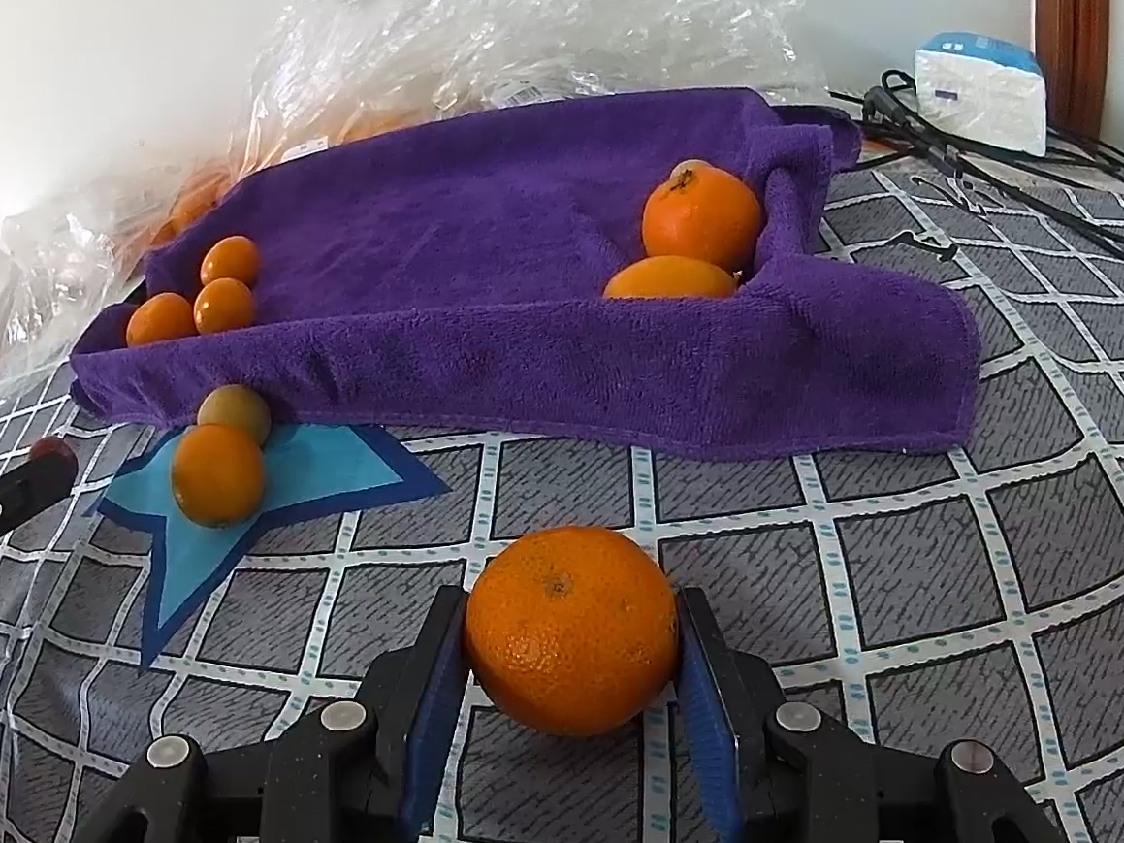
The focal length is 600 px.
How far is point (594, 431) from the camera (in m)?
0.165
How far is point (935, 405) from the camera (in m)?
0.135
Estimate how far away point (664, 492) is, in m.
0.151
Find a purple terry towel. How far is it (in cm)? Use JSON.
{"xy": [437, 265], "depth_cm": 24.8}
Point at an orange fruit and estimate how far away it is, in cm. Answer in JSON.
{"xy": [571, 620], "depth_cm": 9.8}
